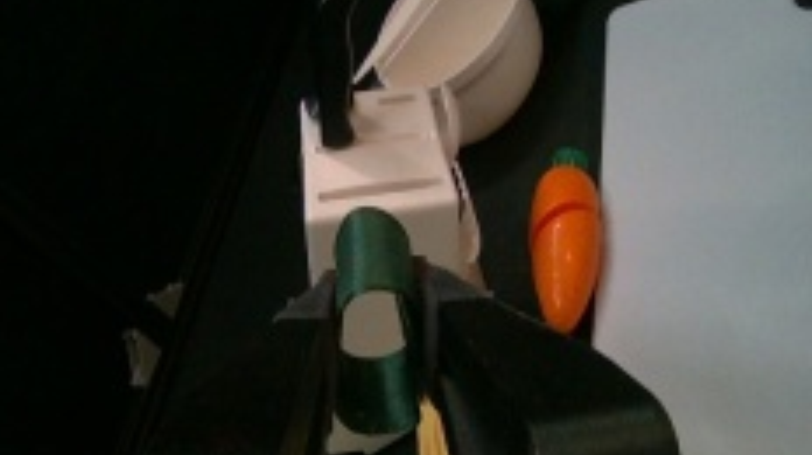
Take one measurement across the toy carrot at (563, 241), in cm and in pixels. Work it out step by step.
Actual size ~ 3.5 cm
Edges: (530, 241), (600, 241)
Size in pixels = 600 - 530 = 70 px
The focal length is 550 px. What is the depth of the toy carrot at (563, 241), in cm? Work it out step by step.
Depth = focal length * actual size / size in pixels = 550 * 3.5 / 70 = 27.5 cm
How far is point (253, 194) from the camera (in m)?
0.565
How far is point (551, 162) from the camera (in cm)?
35.6
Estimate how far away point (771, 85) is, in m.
0.290
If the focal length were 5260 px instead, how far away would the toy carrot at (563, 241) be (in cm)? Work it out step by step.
Depth = focal length * actual size / size in pixels = 5260 * 3.5 / 70 = 263.0 cm
